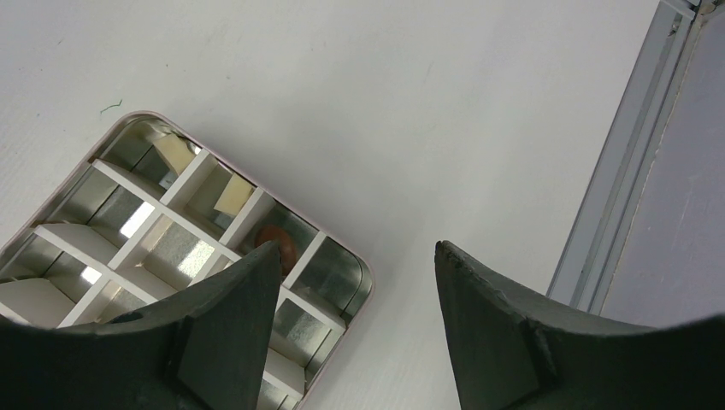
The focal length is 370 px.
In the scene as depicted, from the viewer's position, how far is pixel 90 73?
26.4cm

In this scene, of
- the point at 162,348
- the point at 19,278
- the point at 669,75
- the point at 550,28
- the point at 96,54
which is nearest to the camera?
the point at 162,348

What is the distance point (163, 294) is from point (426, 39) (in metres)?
0.276

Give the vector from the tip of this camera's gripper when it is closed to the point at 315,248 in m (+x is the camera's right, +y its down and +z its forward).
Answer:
(-0.026, 0.009, 0.076)

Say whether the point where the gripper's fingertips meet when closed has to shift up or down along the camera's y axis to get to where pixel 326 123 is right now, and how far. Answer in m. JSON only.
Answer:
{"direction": "up", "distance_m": 0.082}

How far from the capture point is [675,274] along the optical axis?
0.314 metres

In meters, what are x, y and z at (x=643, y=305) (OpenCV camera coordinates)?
(0.253, 0.089, 0.327)

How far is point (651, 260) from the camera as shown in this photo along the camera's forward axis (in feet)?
1.118

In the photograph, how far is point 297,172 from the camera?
28.1cm

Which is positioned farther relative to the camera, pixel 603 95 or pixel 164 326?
pixel 603 95

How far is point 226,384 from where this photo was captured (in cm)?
8.9

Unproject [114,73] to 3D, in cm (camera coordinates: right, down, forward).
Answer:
(-17.9, -9.7, 26.7)

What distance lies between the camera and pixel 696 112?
1.217 feet

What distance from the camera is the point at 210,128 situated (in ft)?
0.899

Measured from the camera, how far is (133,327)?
63 millimetres

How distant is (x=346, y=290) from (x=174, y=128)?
0.521ft

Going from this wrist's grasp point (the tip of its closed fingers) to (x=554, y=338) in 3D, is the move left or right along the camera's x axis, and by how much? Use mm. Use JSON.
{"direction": "right", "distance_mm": 32}

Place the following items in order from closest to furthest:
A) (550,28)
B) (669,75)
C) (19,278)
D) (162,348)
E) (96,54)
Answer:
(162,348) < (19,278) < (96,54) < (550,28) < (669,75)

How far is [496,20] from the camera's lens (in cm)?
32.4

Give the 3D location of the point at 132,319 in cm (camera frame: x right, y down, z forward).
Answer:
(-4.6, 2.3, 7.4)

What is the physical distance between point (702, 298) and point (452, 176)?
0.215 m

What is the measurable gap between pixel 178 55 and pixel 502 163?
270 mm

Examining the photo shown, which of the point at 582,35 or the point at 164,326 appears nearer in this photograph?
the point at 164,326

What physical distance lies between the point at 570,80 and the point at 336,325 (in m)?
0.296

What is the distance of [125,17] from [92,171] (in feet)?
0.435

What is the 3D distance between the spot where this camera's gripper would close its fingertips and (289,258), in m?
0.110

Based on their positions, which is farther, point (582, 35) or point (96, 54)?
point (582, 35)
